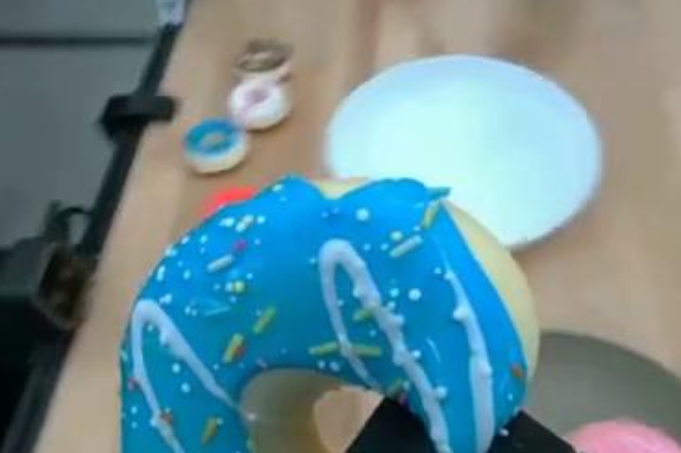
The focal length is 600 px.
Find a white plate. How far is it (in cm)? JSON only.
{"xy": [459, 122], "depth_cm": 45.2}
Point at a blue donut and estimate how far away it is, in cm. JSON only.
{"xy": [335, 287], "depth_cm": 8.8}
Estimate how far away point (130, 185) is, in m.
0.442
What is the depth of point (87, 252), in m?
0.410
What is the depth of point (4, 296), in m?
0.334
